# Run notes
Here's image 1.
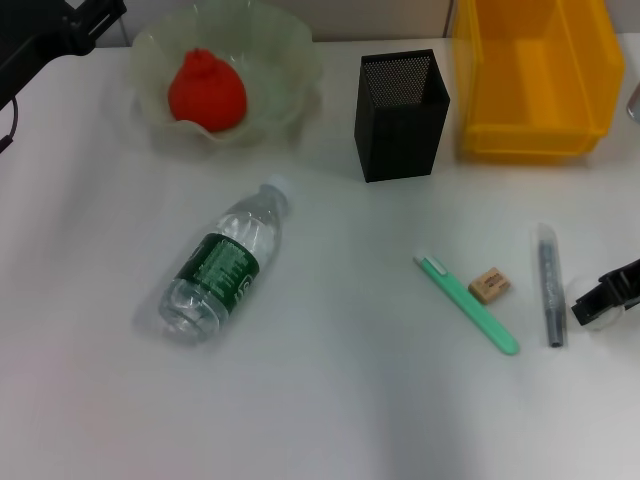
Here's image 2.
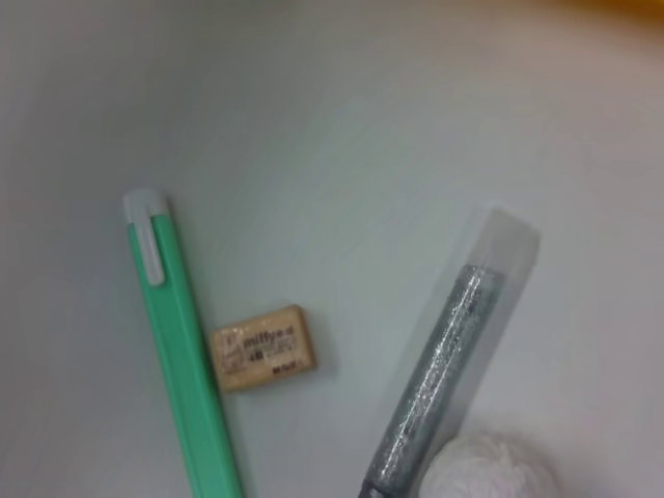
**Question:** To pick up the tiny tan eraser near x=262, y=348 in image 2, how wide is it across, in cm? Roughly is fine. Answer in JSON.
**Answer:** {"estimate_cm": 2}

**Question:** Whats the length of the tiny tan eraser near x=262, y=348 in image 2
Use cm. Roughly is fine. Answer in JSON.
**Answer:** {"estimate_cm": 3}

